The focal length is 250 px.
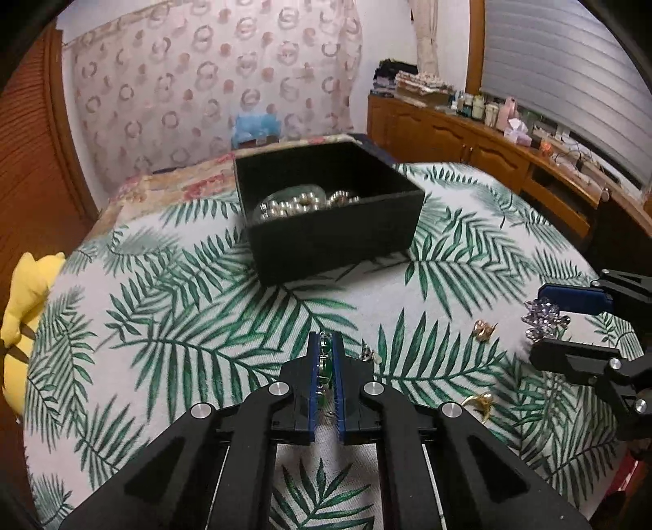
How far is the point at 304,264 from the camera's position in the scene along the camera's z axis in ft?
0.570

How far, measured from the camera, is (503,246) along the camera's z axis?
215 mm

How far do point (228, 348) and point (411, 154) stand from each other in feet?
6.010

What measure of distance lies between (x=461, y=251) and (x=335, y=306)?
0.435 ft

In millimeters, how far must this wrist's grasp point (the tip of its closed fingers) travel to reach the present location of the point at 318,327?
27

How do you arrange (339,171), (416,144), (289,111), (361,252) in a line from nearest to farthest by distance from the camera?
(361,252), (339,171), (416,144), (289,111)

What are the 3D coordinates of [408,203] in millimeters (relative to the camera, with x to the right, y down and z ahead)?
(59, -53, 166)

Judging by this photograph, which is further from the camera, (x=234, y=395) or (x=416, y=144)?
(x=416, y=144)

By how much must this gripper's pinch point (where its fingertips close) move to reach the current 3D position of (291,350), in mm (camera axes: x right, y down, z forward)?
(-20, 9, 15)

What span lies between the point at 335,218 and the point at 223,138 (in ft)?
6.490

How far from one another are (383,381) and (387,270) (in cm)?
8.9

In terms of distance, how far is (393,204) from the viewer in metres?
0.163

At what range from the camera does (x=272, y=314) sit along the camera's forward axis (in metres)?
0.163

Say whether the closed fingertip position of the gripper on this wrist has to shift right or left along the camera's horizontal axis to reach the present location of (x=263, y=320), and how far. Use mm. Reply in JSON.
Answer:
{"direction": "left", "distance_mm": 41}

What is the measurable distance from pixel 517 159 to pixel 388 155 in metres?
0.685

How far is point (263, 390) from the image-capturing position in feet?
0.252

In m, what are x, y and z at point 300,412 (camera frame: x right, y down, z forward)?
(-0.008, 0.043, 0.072)

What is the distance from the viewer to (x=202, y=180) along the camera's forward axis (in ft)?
3.240

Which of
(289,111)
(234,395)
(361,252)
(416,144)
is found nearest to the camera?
(234,395)

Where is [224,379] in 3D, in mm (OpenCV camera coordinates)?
(-60, 60, 131)

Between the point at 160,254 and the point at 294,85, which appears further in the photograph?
the point at 294,85

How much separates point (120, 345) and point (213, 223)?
151mm

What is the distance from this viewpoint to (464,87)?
1.225 m

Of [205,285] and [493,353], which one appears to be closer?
[493,353]

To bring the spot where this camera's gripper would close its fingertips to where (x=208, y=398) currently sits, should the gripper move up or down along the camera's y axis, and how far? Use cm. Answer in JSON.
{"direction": "down", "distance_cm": 3.6}

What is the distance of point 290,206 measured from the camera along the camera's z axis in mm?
194

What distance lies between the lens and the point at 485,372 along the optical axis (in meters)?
0.130
